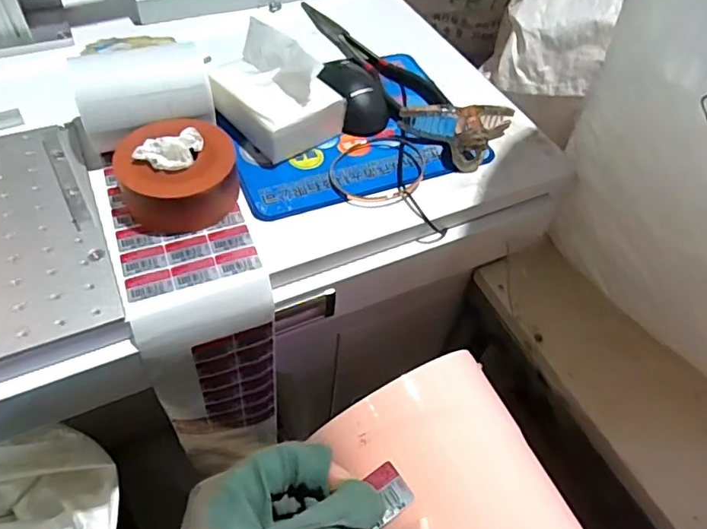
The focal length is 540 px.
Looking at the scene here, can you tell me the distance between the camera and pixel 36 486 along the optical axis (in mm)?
645

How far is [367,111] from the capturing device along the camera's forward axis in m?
0.55

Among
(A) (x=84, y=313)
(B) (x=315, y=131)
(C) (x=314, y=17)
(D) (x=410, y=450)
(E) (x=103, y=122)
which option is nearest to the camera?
(D) (x=410, y=450)

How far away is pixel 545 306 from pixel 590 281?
57mm

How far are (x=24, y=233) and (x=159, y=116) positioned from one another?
5.73 inches

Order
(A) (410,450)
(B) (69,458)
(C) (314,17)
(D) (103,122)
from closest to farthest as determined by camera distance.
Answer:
1. (A) (410,450)
2. (D) (103,122)
3. (B) (69,458)
4. (C) (314,17)

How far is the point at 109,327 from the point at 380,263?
229 millimetres

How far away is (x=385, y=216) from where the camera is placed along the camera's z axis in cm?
48.7

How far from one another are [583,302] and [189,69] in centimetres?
45.1

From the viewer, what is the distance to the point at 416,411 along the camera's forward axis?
0.33 m

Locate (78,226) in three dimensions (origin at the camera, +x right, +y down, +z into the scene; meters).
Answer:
(-0.225, -0.031, 0.438)

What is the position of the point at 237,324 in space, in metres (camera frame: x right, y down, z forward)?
(-0.096, 0.050, 0.445)

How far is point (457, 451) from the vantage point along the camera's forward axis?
12.88 inches

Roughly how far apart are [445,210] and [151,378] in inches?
11.49

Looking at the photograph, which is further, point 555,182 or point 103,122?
point 555,182

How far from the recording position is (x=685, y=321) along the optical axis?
44.9cm

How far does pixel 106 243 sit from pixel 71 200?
0.06 m

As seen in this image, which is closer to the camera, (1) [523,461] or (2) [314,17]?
(1) [523,461]

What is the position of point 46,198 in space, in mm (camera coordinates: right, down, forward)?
(-260, -56, 453)

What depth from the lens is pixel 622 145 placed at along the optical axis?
42.9cm

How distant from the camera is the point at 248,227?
0.46 meters

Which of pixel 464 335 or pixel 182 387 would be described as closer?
pixel 182 387

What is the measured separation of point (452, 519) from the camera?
307mm
